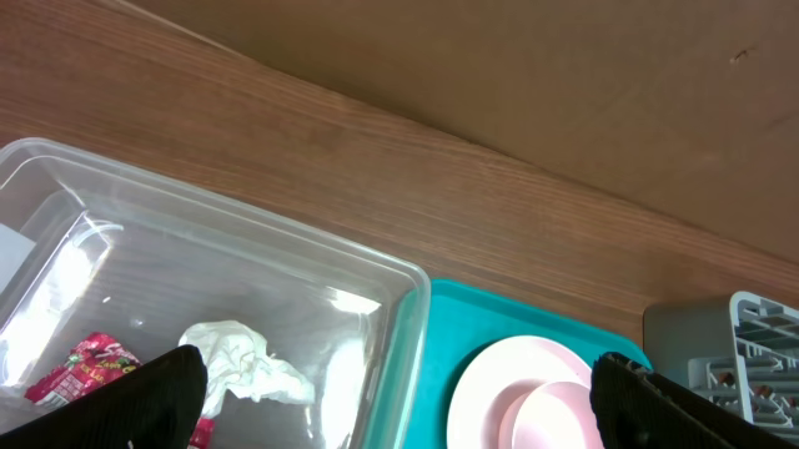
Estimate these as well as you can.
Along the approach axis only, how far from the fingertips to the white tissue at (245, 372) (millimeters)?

155 mm in the pointing direction.

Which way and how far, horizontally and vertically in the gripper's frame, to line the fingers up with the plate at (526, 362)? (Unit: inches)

It's 5.1 in to the right and 9.3 in down.

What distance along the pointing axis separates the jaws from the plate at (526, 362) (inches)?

About 9.5 in along the axis.

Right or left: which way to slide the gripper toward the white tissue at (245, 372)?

Hmm, left.

